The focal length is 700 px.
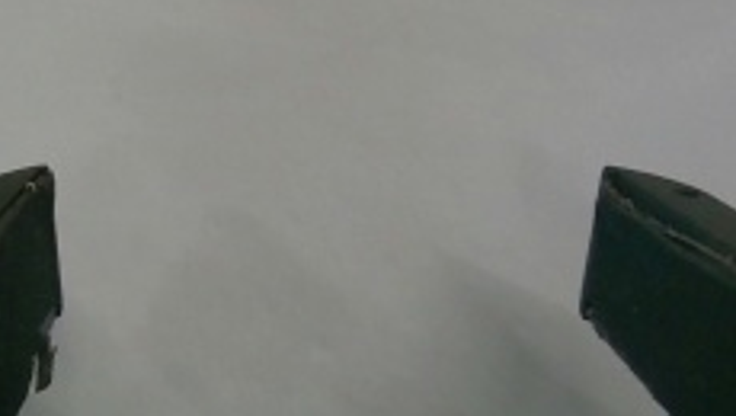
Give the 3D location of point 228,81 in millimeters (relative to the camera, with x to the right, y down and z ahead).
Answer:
(-29, -26, 142)

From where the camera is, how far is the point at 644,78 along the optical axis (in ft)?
0.507

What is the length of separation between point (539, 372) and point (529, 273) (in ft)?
0.058

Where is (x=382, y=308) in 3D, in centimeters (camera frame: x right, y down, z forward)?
(0.2, 1.8, 12.7)

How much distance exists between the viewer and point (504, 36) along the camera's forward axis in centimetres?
15.5

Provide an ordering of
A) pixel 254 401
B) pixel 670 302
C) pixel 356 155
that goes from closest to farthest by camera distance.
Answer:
pixel 670 302 → pixel 254 401 → pixel 356 155

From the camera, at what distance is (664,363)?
0.086m

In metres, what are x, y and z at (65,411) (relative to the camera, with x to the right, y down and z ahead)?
(-0.050, 0.034, 0.112)

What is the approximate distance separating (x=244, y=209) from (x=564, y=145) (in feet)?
0.213

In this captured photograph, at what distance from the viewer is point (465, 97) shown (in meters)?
0.147

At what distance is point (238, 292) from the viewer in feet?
0.407

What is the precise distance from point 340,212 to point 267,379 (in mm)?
34

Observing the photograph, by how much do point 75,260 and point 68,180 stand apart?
0.017m

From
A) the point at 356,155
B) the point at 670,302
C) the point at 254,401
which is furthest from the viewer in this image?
the point at 356,155

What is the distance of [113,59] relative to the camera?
0.141 metres

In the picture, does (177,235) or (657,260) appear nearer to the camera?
(657,260)

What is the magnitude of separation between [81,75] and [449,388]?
3.75 inches

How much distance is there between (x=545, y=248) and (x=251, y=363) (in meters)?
0.058

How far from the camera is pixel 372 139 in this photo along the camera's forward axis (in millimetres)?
140

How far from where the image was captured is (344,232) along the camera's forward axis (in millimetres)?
132

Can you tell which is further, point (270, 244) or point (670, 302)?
point (270, 244)

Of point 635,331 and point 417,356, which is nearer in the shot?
point 635,331

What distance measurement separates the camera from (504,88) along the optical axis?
149 millimetres
